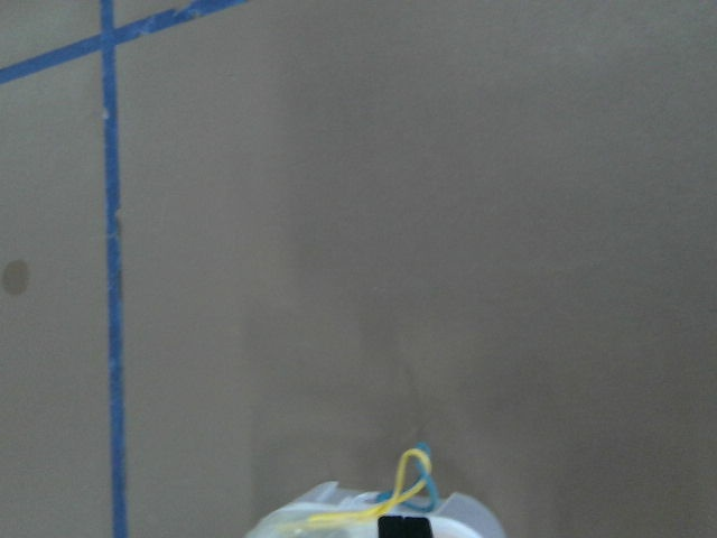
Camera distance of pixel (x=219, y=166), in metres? Depth: 0.27 metres.
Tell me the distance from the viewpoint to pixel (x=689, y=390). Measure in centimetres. About 20 centimetres.
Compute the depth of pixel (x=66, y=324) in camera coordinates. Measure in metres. That's 0.30 metres.
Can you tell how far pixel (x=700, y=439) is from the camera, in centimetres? The camera is 19 centimetres from pixel (x=700, y=439).
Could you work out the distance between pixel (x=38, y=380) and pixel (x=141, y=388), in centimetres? Approximately 8 centimetres.
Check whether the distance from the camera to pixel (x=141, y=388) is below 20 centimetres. nope
